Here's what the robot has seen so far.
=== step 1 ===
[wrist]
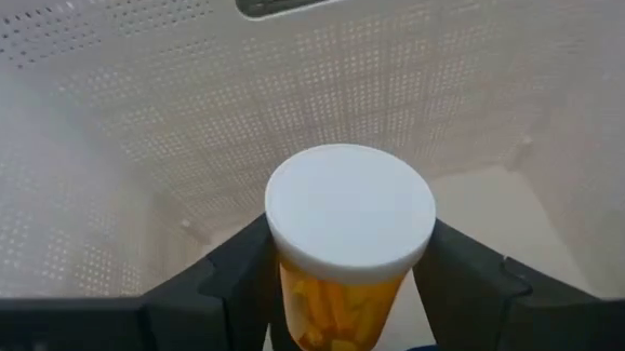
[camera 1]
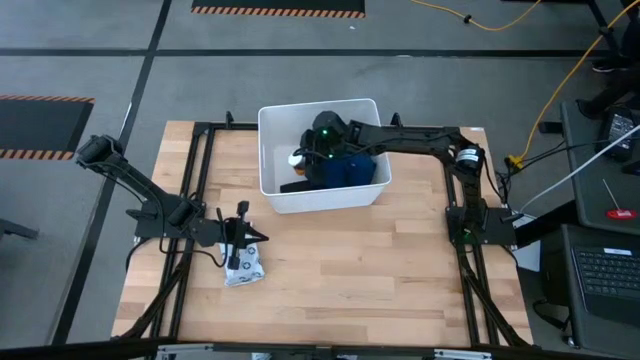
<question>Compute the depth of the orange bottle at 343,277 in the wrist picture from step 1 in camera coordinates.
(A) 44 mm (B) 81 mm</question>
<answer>(B)</answer>
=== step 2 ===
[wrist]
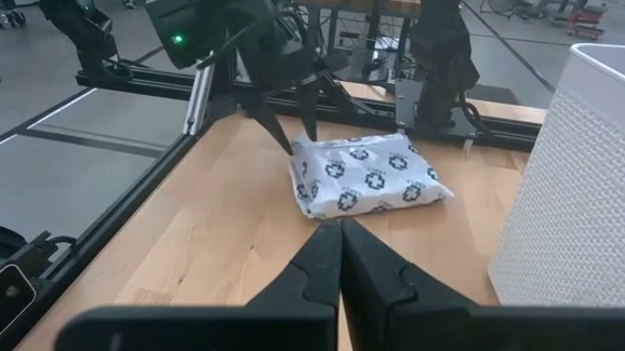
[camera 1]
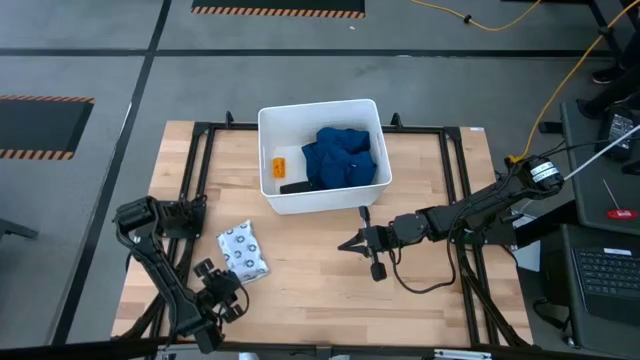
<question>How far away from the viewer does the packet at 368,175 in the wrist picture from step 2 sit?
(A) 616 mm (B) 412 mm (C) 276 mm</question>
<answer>(B)</answer>
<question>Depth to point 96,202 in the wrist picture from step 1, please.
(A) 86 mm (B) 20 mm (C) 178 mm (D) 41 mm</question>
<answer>(C)</answer>
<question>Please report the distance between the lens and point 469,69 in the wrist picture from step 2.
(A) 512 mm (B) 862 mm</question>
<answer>(A)</answer>
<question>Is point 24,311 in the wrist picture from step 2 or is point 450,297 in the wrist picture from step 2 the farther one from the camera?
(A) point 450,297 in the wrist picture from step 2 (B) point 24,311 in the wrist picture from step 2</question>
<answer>(B)</answer>
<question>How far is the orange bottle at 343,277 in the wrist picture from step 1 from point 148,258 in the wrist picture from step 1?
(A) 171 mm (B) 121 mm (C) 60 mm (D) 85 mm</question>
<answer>(A)</answer>
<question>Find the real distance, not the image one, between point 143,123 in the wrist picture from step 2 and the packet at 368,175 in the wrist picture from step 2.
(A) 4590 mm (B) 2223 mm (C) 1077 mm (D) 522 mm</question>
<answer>(B)</answer>
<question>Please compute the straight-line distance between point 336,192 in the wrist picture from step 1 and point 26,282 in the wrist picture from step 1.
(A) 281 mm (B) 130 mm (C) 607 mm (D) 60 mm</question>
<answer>(B)</answer>
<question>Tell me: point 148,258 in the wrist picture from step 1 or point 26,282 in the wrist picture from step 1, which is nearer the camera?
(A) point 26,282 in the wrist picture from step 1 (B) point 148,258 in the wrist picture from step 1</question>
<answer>(A)</answer>
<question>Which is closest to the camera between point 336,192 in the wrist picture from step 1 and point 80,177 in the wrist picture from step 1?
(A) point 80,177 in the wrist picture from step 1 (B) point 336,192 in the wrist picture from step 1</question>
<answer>(B)</answer>
